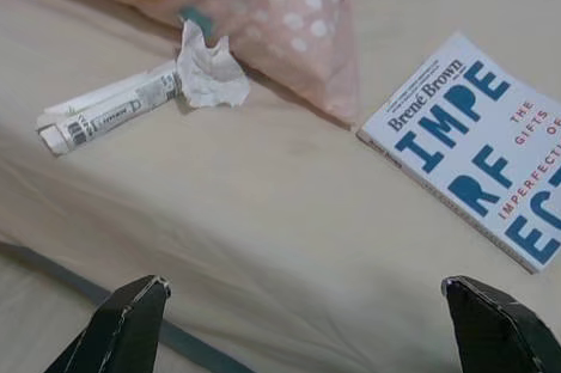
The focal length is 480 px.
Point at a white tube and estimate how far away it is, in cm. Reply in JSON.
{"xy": [146, 91], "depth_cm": 42.3}
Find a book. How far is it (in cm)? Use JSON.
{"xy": [522, 165], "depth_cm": 44.6}
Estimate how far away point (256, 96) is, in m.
0.46
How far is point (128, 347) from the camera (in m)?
0.09
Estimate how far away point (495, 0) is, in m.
0.61
